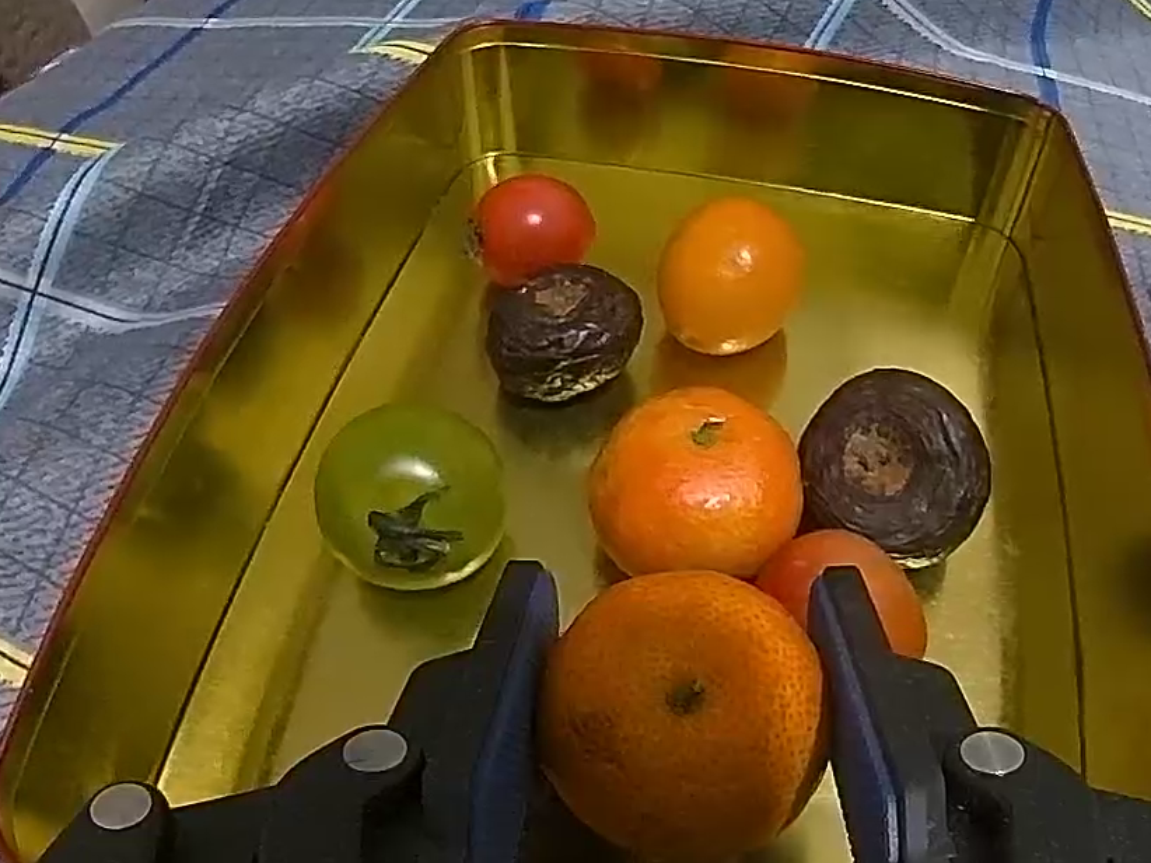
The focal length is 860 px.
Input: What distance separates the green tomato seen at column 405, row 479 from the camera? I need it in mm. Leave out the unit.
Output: 147
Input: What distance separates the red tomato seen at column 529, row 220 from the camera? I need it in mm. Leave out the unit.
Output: 206
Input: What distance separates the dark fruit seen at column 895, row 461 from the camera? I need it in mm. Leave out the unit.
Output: 163
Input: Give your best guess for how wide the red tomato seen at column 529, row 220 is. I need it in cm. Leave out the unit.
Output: 3.0
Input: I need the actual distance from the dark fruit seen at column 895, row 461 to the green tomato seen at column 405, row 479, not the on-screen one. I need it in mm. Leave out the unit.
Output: 92
